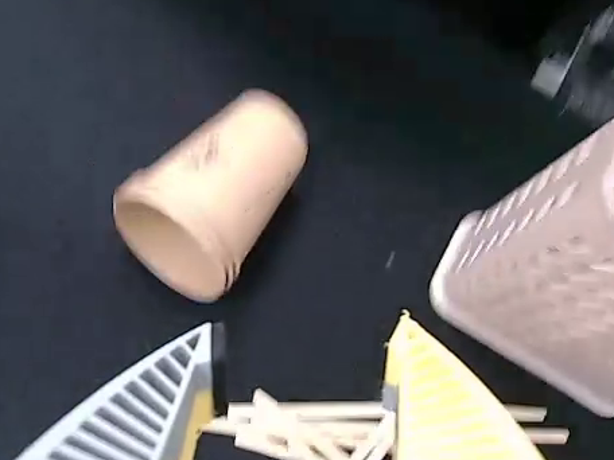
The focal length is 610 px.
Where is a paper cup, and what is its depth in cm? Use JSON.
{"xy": [193, 211], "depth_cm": 31.3}
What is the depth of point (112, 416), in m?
0.100
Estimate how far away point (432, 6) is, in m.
0.473
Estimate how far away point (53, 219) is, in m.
0.367
